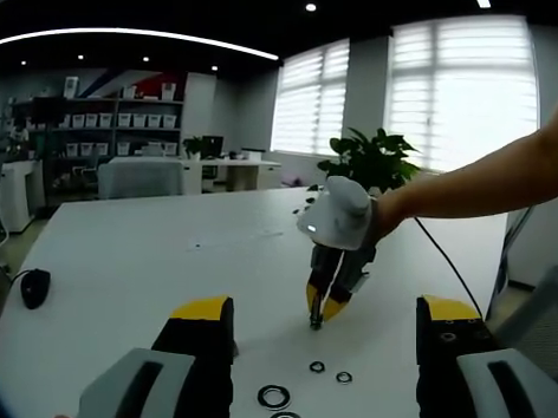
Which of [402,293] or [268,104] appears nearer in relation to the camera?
[402,293]

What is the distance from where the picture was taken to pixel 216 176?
3.175 meters

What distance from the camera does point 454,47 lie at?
1.633m

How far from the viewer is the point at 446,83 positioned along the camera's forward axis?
5.922 feet

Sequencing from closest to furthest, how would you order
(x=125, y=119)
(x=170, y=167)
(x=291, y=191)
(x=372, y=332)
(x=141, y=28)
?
(x=372, y=332), (x=170, y=167), (x=291, y=191), (x=141, y=28), (x=125, y=119)

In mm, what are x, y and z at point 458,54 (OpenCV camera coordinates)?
(1702, -1517, 1624)

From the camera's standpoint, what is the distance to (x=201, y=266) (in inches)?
19.65

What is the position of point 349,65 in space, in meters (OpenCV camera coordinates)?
(0.855, -1.852, 2.742)

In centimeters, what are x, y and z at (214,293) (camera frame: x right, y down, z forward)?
(-11.5, 14.6, 40.8)

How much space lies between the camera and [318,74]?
331.6 centimetres

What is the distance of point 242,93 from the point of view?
5.013m

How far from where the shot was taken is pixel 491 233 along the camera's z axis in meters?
0.778

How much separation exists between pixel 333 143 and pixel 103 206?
3.247 feet

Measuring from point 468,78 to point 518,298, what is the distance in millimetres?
2072

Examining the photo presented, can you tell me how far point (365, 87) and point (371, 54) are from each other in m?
0.451

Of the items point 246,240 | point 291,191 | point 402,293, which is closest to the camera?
point 402,293

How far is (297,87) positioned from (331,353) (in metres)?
4.052

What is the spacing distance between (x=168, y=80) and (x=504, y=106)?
5160mm

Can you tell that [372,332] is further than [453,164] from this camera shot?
No

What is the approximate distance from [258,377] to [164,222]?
0.609 metres

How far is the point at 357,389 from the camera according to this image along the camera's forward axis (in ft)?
0.721

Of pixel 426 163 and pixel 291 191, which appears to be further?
pixel 426 163

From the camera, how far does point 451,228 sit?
33.49 inches
